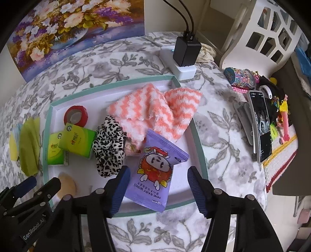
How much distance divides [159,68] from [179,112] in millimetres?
164

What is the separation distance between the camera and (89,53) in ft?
0.932

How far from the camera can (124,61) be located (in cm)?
26.8

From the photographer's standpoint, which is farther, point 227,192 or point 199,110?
point 199,110

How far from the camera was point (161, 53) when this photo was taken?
0.270 metres

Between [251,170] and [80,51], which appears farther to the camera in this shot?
[80,51]

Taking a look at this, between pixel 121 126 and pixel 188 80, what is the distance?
0.199 m

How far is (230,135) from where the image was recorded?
0.728 feet

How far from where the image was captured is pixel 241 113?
0.772 ft

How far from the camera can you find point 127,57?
0.273m

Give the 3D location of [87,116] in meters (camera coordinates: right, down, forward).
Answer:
(-0.140, -0.042, 0.208)

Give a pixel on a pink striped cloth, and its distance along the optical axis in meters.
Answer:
[155,112], 0.151 meters

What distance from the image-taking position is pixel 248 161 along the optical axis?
0.677 feet

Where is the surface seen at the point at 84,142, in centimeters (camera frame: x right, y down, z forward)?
(-11.9, 1.0, 16.7)

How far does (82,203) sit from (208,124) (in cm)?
23.7

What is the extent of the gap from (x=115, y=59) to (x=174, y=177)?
0.330 meters

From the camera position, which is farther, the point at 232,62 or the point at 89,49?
the point at 89,49

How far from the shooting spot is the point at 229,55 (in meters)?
0.241
